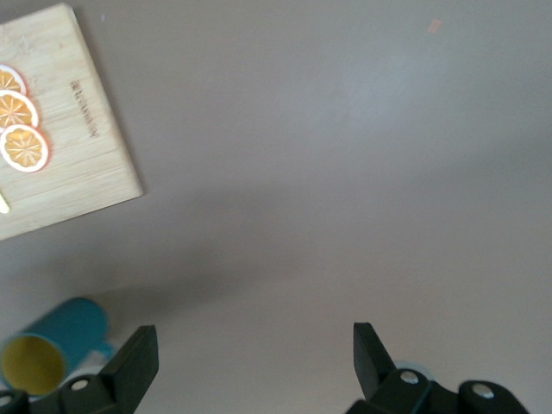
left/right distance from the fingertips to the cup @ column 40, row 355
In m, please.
Left by 0.293 metres.
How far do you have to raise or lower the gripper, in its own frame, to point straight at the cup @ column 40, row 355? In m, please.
Down by 0.160 metres.
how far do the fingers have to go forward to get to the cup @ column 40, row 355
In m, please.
0.248 metres.
